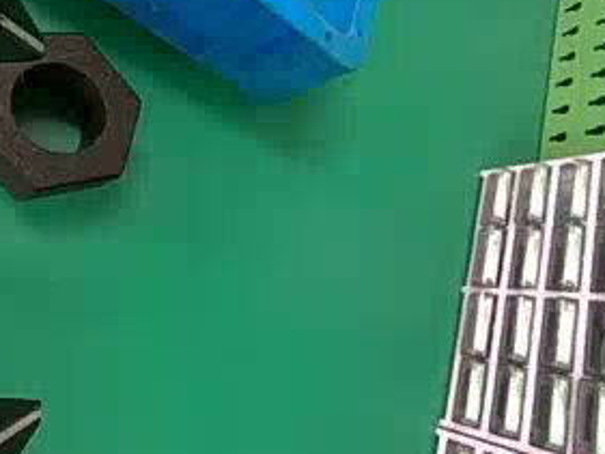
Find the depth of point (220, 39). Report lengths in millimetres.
321
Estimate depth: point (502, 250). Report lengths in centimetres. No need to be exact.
57
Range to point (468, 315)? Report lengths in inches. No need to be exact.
22
